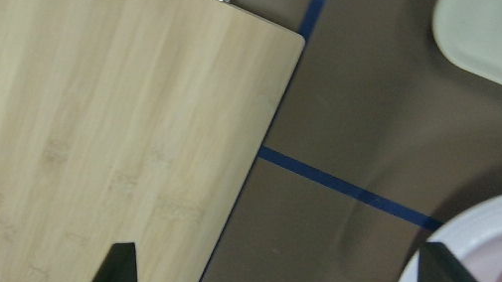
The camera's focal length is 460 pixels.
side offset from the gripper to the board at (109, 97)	0.112 m to the left
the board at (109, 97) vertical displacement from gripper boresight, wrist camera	0.030 m up
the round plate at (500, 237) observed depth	0.334 m
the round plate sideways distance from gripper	0.179 m to the right
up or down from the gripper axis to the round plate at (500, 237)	down
